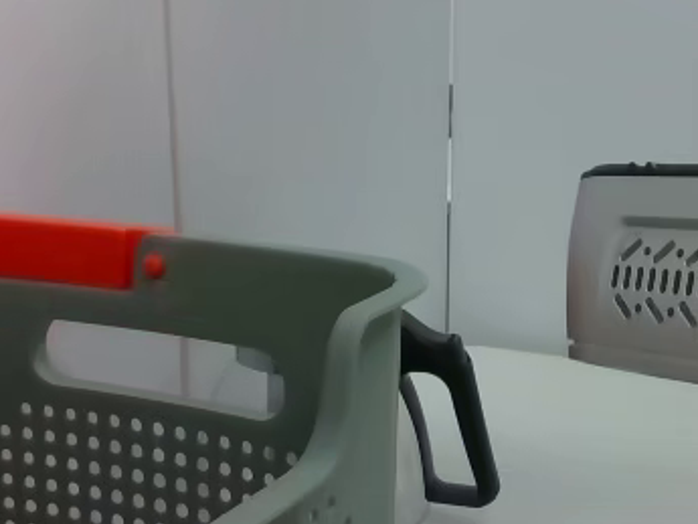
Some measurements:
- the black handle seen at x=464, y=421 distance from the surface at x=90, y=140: 22.7 cm
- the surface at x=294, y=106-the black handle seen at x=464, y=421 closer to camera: the black handle seen at x=464, y=421
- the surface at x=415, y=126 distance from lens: 92.5 cm
